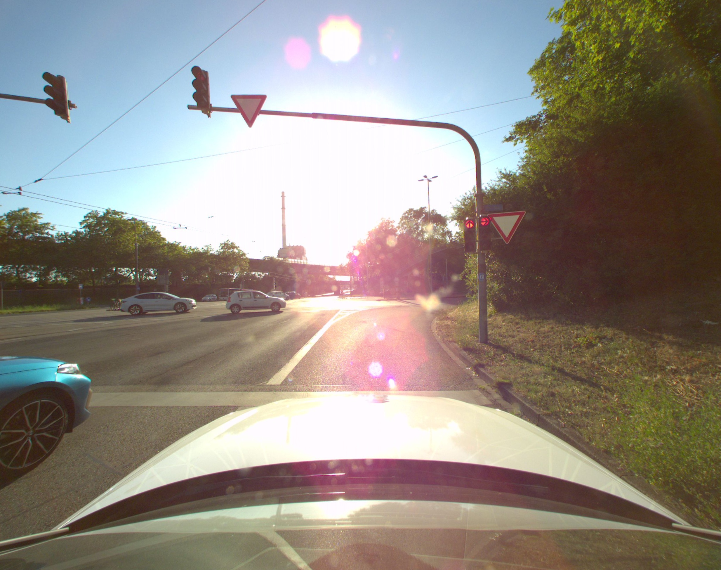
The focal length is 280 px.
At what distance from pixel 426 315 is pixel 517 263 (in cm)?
671

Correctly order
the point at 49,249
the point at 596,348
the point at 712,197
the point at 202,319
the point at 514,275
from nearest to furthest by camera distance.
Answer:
the point at 596,348 → the point at 712,197 → the point at 514,275 → the point at 202,319 → the point at 49,249

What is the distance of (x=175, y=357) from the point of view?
6.43 m

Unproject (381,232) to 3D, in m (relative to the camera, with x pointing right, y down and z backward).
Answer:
(5.91, -14.36, -78.19)

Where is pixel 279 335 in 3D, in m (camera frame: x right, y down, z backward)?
(-2.72, 1.68, -9.50)

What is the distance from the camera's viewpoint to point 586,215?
276 inches

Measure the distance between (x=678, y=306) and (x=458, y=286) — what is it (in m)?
72.0

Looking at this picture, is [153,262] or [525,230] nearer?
[525,230]

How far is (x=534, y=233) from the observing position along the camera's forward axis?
810cm

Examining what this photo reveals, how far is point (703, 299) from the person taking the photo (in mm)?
4980

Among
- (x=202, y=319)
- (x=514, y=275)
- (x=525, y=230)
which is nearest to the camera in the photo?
(x=525, y=230)

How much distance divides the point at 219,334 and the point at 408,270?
62.8 meters

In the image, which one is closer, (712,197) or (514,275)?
(712,197)

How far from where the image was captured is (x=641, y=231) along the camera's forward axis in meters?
6.55

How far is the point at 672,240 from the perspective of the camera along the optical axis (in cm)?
625

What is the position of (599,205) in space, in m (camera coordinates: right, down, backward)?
(5.64, -1.86, -6.69)

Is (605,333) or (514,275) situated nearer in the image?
(605,333)

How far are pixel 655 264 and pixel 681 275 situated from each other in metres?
0.55

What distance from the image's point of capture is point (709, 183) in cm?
587

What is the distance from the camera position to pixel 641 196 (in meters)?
6.51

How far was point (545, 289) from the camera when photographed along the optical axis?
29.6 ft

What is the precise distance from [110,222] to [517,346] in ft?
235

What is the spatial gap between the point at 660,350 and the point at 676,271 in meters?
2.89
